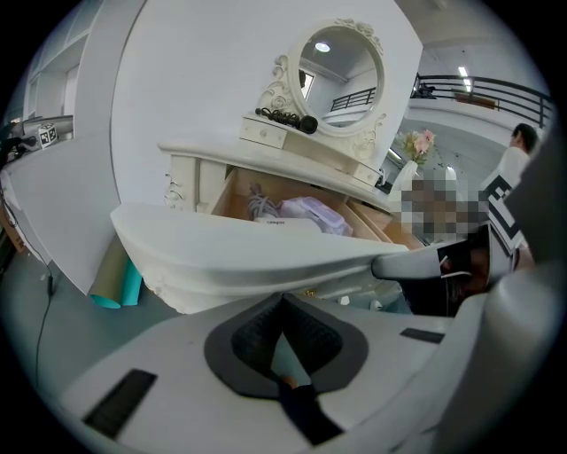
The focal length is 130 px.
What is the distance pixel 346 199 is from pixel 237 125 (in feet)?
1.712

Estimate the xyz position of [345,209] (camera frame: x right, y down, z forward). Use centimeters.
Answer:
(17.5, -3.7, 34.0)

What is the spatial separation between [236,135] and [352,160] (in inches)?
20.76

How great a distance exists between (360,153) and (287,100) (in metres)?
0.468

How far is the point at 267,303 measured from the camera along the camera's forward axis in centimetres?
8.6

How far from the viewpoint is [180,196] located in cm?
26.2

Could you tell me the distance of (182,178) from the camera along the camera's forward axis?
0.242 m

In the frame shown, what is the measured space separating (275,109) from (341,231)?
557mm

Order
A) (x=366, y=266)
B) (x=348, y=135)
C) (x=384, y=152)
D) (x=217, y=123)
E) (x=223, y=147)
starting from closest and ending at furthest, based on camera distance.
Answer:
(x=366, y=266) < (x=223, y=147) < (x=217, y=123) < (x=348, y=135) < (x=384, y=152)

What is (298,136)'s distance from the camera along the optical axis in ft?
1.557

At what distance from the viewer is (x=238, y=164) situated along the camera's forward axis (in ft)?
0.744

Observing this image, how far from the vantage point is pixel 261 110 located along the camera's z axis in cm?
43.0

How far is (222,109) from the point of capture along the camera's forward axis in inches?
16.96

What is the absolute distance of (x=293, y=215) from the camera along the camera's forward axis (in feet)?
0.826

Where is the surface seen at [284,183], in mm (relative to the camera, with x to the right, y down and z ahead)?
(8, -103, 333)

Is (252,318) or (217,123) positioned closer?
(252,318)
